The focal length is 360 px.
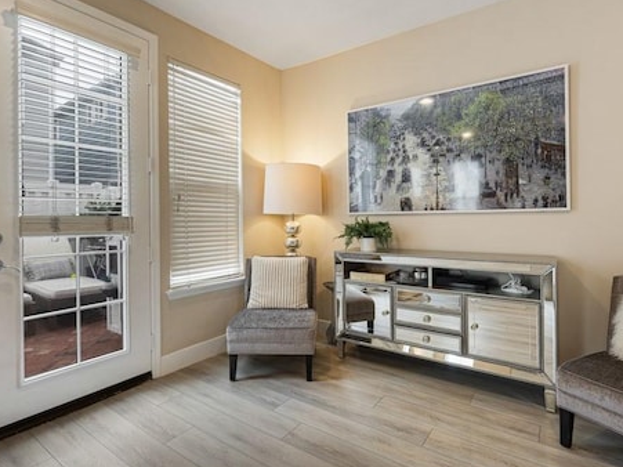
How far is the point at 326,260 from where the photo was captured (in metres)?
3.31

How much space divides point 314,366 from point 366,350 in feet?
1.69

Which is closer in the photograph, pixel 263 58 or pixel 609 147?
pixel 609 147

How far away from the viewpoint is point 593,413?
5.23 feet

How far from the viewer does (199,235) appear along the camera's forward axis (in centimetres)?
285

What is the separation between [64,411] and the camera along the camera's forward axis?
2.08 meters

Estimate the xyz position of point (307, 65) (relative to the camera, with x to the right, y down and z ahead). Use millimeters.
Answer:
(-35, -1609, 3345)

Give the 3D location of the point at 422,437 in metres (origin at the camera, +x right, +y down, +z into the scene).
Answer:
(0.56, 1.03, 1.82)

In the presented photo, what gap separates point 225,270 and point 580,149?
270 cm

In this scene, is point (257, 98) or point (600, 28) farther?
point (257, 98)

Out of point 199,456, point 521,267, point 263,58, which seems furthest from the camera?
point 263,58

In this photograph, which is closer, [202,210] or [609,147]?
[609,147]

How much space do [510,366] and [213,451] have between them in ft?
5.62

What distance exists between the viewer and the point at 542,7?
88.5 inches

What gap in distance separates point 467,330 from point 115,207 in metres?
2.38

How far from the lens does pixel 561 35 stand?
220 cm

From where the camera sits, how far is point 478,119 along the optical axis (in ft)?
8.12

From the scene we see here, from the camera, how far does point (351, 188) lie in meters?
3.11

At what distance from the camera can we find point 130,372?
241cm

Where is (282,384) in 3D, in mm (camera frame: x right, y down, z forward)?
(-189, 1002, 2401)

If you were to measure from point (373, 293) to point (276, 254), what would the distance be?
1208mm

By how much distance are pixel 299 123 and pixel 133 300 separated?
2.11 metres

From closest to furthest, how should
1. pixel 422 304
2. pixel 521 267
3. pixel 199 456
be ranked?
pixel 199 456 → pixel 521 267 → pixel 422 304
